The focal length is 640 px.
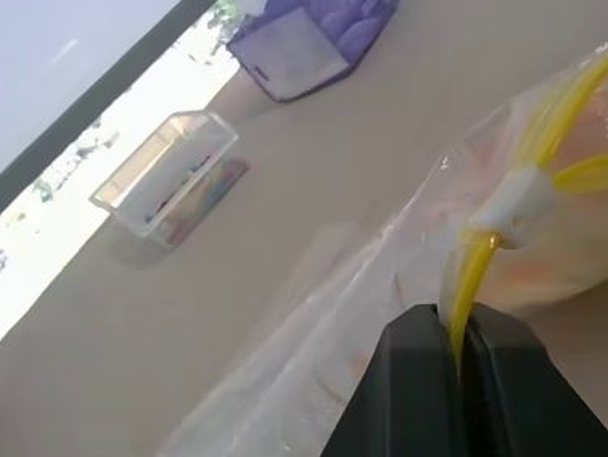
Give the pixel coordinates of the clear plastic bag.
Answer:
(356, 369)

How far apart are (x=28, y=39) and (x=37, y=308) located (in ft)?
1.069

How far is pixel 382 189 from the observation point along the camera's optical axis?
297mm

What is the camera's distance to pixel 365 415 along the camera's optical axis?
0.228 ft

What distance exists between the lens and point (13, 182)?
72.4 cm

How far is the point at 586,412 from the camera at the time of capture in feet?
0.212

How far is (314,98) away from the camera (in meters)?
0.460

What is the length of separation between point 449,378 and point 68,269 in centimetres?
55.9

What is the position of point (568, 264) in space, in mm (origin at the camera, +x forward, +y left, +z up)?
(152, -66, -9)

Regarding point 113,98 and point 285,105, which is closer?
point 285,105

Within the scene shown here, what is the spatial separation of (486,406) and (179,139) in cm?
45.6

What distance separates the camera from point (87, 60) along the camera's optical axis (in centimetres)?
75.8

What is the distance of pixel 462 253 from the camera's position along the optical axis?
87 millimetres

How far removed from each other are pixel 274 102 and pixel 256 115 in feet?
0.063

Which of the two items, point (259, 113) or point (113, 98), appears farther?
point (113, 98)

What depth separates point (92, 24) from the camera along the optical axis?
759mm

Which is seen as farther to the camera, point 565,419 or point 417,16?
point 417,16

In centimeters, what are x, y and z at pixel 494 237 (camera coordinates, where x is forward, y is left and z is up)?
(8.7, -2.7, -0.1)
